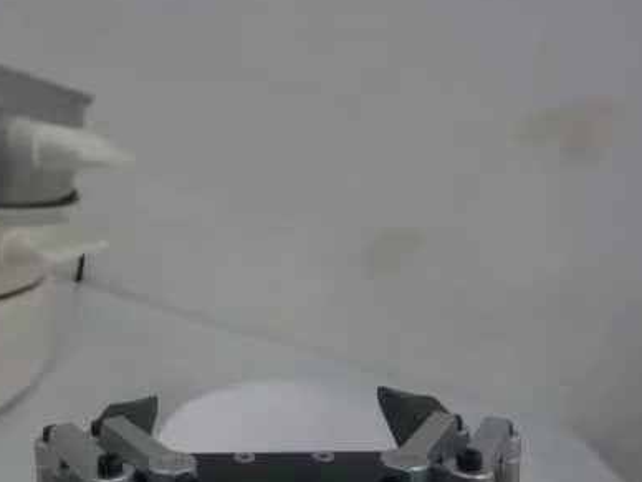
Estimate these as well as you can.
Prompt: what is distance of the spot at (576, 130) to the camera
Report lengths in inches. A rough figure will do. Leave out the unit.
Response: 25

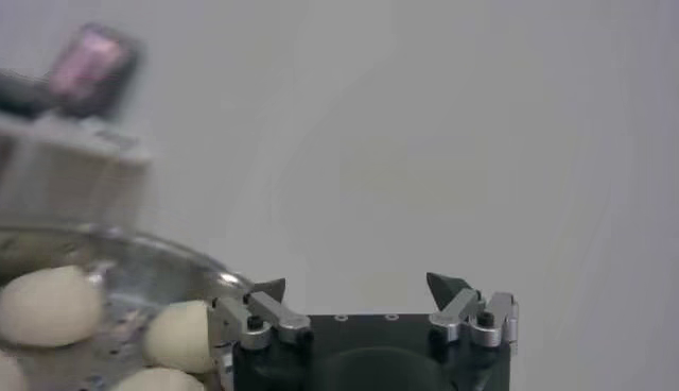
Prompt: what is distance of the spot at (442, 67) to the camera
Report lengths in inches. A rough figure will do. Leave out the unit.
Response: 21

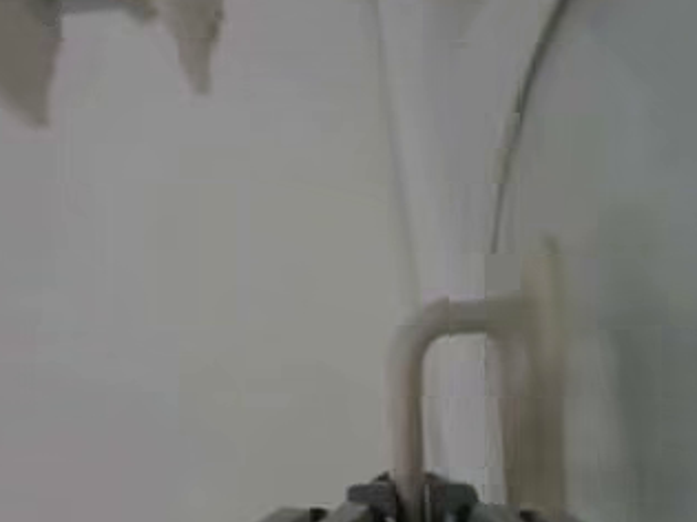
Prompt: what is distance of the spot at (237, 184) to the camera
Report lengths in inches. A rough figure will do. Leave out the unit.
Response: 22

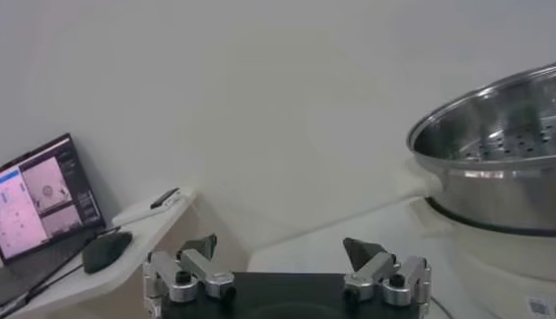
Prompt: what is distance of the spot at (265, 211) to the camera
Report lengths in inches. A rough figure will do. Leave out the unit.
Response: 30

